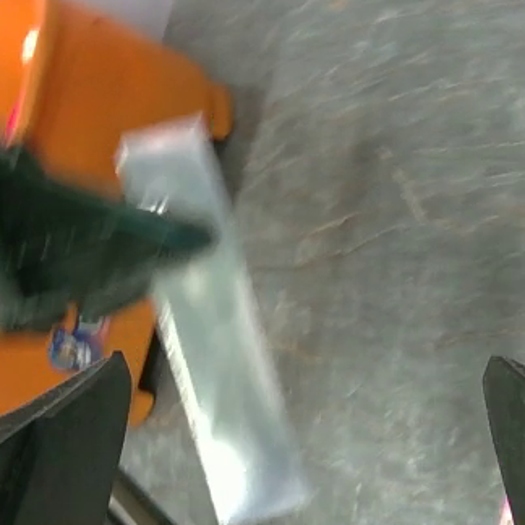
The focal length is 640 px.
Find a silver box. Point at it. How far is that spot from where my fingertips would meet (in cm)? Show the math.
Where the fingertips would meet: at (306, 373), depth ≈ 14.9 cm
Silver box: at (213, 332), depth ≈ 26.6 cm
Ahead = object depth − fingertip depth = 26.6 − 14.9 = 11.7 cm
Right of the fingertips ≈ -4.1 cm
Down from the fingertips ≈ -0.1 cm
Straight-line distance = √(ahead² + right² + down²) = √(11.7² + (-4.1)² + (-0.1)²) = 12.4 cm
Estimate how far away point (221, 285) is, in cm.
27.2
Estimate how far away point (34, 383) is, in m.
0.481
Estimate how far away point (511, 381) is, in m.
0.132
